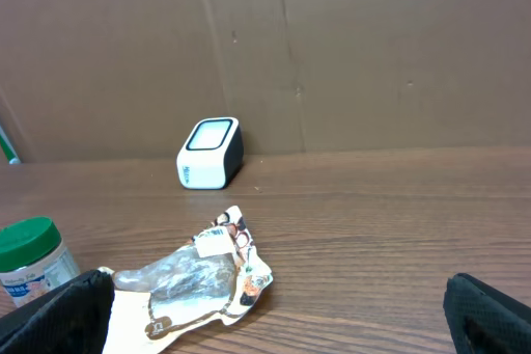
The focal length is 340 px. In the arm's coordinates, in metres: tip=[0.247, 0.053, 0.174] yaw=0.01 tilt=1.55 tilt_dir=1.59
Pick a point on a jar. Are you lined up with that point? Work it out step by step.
Jar: pixel (25, 253)
Where the gripper would land, going straight down: below the image
Gap right in the image ≈ -0.287 m
Gap up in the image ≈ 0.193 m
Image right, in the arm's axes = (cos(yaw), sin(yaw)) = (cos(0.01), sin(0.01)) = (1.000, 0.010)
Image up, in the arm's axes = (-sin(yaw), cos(yaw)) = (-0.010, 1.000)
Move = gap right * image right + gap up * image up = -0.287 * (1.000, 0.010) + 0.193 * (-0.010, 1.000) = (-0.289, 0.190) m
Goal = tip + move = (0.247, 0.053) + (-0.289, 0.190) = (-0.042, 0.243) m
Length of the move = sqrt((-0.289)^2 + 0.190^2) = 0.346 m
Lined up (within 0.02 m)? 0.346 >= 0.02, so no
